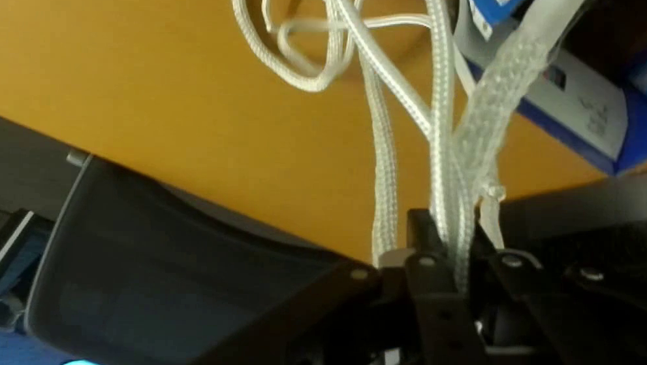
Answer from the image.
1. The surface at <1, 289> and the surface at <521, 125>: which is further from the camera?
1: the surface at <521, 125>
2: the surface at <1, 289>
2
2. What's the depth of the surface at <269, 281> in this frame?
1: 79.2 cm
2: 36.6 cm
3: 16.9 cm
1
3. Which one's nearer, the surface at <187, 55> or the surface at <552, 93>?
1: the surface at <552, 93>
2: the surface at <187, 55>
1
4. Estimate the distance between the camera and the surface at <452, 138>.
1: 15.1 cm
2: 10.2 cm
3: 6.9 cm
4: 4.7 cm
1
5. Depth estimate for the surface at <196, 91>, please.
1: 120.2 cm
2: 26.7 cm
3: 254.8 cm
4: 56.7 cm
4
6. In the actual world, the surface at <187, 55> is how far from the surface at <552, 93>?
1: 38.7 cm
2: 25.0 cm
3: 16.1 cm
1
